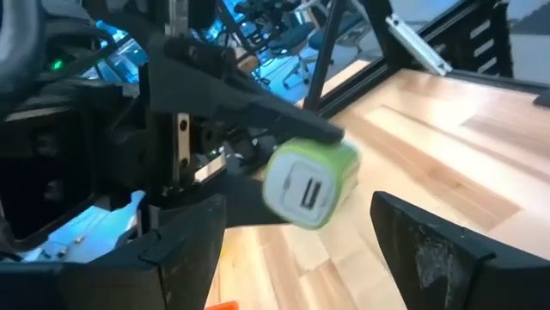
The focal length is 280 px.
Distance of point <475, 207> from the lens? [cm]
27.5 cm
I want to know how far point <32, 161> is from point <475, 207>. [cm]
33.9 cm
Who's farther from the camera here, point <245, 210> or point <324, 197>?
point <245, 210>
what is distance of point <431, 72> to the camera
[cm]
49.7 cm
What's the z-distance of point <501, 89> from the camera? [cm]
37.3 cm
How far away from the viewer does point <409, 58> sit? [cm]
55.2 cm
